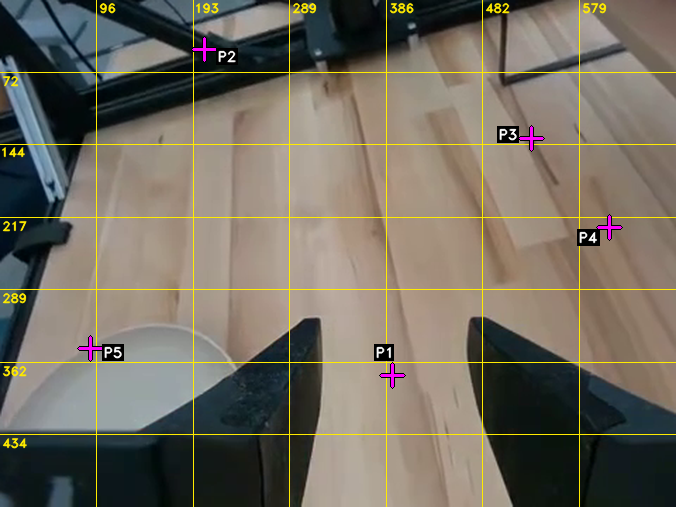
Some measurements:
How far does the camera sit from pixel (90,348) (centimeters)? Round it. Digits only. 36
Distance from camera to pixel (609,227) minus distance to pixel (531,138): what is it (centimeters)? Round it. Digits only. -7
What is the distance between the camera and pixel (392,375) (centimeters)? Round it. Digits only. 31
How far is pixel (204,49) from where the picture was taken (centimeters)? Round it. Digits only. 51
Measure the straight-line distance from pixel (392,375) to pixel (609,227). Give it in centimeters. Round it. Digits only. 20
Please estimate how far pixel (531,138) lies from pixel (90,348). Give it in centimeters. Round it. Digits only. 41
